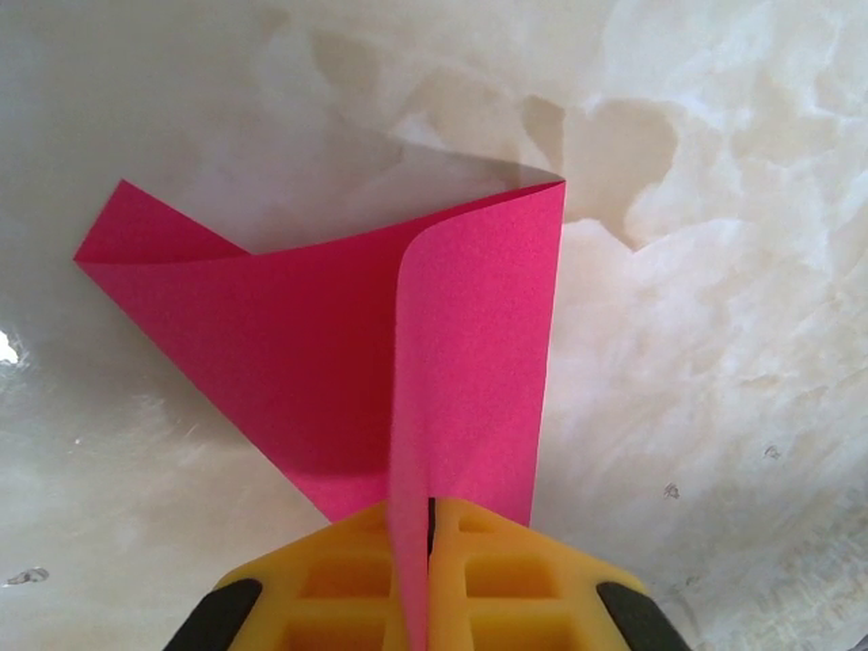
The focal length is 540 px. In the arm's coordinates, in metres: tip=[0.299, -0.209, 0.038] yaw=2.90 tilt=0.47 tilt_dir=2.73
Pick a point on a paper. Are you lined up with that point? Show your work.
Paper: pixel (375, 358)
Spot straight below the gripper: (382, 449)
Gap right in the image: about 0.000 m
Gap up in the image: about 0.022 m
Image right, in the arm's axes = (cos(yaw), sin(yaw)) = (cos(2.90), sin(2.90)) = (-0.971, 0.239)
Image up, in the arm's axes = (-sin(yaw), cos(yaw)) = (-0.239, -0.971)
Move = gap right * image right + gap up * image up = 0.000 * (-0.971, 0.239) + 0.022 * (-0.239, -0.971) = (-0.005, -0.021) m
Target = tip + move = (0.299, -0.209) + (-0.005, -0.021) = (0.294, -0.230) m
Distance to move = sqrt((-0.005)^2 + (-0.021)^2) = 0.022 m
Lined up (within 0.02 m)? 0.022 >= 0.02, so no
